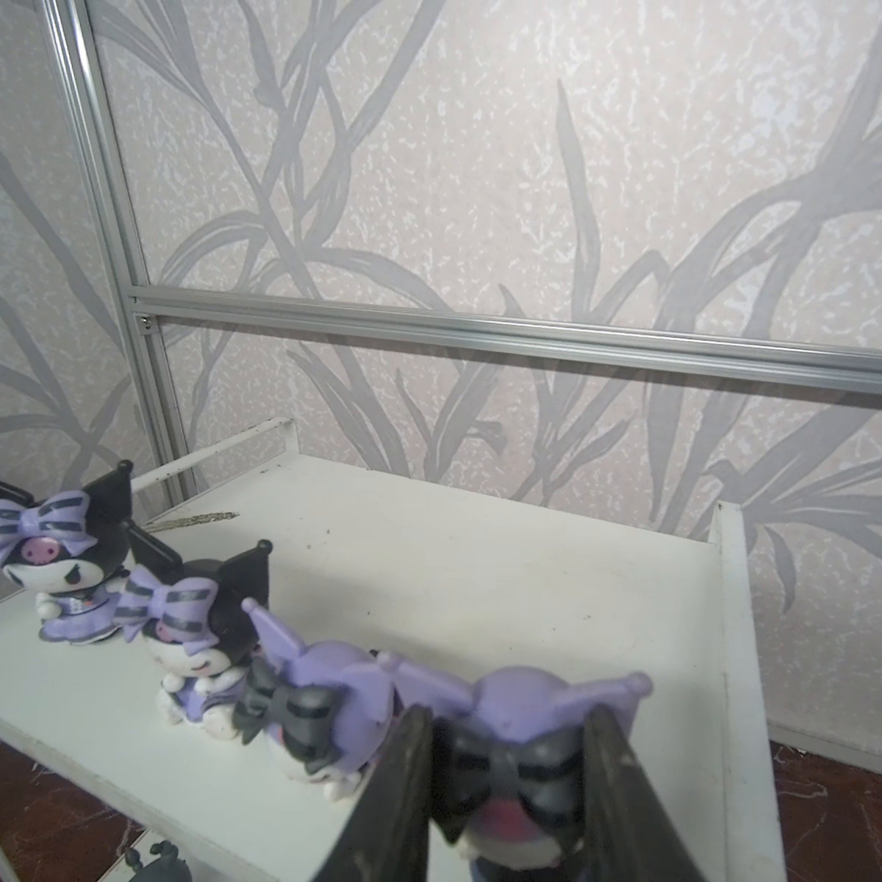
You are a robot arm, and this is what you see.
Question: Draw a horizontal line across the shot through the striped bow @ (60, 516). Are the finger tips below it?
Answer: Yep.

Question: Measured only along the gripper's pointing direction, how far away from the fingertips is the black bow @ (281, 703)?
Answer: 0.024 m in the pointing direction.

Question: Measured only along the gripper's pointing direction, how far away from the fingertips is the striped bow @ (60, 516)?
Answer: 0.080 m in the pointing direction.

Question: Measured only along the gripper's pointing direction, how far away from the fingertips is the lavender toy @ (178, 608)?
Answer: 0.044 m in the pointing direction.

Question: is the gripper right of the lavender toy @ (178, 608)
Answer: Yep

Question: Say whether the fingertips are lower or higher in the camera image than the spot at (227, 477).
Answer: The fingertips are lower in the camera image.

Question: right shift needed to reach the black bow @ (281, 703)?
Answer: Nope

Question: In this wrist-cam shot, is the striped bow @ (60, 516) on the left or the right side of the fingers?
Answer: I'm going with left.

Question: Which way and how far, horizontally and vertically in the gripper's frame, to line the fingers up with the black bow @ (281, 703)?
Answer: The gripper should go 0.055 m to the left and 0.024 m down.

